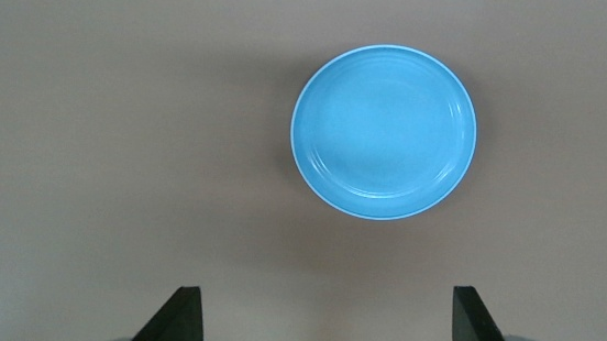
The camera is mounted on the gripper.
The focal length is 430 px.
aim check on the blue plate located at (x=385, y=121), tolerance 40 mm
No.
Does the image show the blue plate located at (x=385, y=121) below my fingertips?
No.
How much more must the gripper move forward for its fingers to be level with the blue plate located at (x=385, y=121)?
About 12.2 in.
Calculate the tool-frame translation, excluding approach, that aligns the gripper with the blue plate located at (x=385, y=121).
Right by 1.7 in, then up by 2.0 in.
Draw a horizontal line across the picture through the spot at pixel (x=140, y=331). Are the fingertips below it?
No.
